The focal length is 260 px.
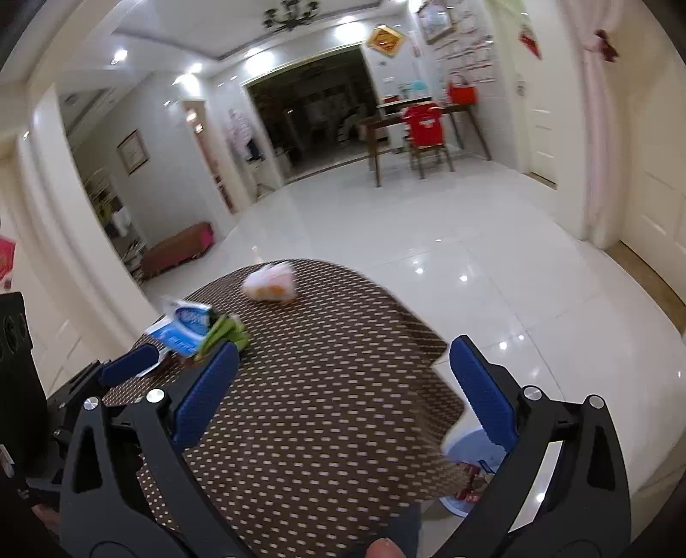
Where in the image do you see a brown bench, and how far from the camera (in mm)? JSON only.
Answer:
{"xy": [180, 249], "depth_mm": 2941}

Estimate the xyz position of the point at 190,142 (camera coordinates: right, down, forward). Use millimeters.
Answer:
(-2007, -1609, 2757)

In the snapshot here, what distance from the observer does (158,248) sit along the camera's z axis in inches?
117.31

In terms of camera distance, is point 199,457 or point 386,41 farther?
point 386,41

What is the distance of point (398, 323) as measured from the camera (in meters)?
0.287

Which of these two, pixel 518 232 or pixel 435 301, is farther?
pixel 518 232

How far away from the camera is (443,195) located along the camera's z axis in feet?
7.317

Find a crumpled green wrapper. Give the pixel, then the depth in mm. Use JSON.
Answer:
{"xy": [225, 333], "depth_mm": 296}

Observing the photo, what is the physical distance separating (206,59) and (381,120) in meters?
2.867

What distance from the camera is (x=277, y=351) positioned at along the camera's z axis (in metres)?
0.302

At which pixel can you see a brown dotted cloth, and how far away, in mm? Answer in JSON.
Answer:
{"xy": [326, 386], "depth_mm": 241}

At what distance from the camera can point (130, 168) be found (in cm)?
258.8

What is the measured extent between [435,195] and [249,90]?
3.786 metres

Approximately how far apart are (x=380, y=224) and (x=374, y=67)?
129.46 inches

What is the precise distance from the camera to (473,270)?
134.0 centimetres

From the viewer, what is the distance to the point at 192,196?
9.751ft

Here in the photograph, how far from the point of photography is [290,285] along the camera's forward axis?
1.169 feet

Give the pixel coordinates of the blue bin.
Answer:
(467,477)

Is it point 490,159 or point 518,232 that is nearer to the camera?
point 518,232

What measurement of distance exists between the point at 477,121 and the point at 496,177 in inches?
37.61

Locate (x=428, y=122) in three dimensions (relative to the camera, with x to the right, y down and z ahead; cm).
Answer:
(85.3, -146.4, 233.5)
